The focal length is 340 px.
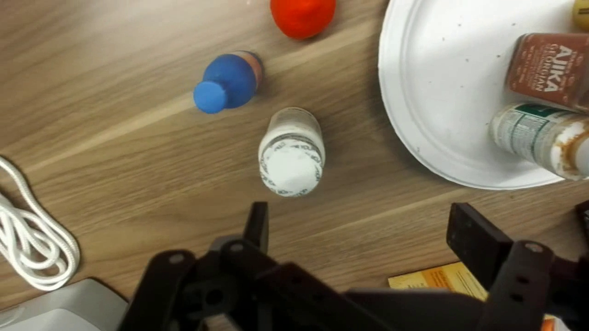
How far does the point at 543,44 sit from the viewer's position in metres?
0.227

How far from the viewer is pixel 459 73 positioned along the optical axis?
0.267 m

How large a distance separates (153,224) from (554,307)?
308 mm

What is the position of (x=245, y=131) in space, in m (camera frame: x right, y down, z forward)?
(-0.043, -0.031, 0.289)

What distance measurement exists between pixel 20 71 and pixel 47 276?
205mm

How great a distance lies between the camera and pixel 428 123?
0.281 m

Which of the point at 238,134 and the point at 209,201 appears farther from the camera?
the point at 209,201

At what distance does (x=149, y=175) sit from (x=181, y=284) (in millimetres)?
234

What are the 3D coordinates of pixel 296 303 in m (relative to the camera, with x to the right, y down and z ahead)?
(0.000, 0.033, 0.083)

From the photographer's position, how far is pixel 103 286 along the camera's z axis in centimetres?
34.9

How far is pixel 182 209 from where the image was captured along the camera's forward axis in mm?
318

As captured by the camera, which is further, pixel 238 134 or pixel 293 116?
pixel 238 134

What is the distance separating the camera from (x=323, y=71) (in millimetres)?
269

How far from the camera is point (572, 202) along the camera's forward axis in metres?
0.309

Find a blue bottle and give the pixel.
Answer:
(228, 85)

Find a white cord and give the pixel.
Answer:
[36, 234]

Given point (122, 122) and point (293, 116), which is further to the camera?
point (122, 122)

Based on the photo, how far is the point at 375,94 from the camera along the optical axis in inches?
10.85

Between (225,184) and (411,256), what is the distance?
195mm
